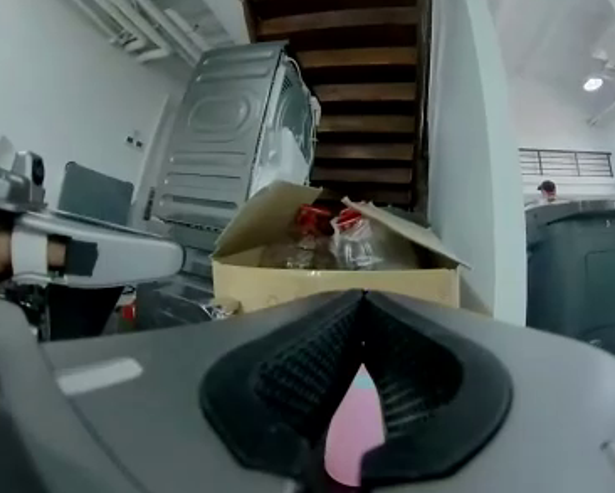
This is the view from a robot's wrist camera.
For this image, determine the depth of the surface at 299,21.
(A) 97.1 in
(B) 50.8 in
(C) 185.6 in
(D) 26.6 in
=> B
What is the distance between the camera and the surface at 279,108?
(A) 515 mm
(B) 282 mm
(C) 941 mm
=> C
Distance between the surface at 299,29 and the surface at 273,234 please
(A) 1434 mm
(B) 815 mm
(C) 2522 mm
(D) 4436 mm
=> A
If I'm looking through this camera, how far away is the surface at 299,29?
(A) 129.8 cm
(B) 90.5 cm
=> A
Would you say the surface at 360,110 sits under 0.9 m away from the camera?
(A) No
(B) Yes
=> A
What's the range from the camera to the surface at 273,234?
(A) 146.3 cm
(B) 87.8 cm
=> B
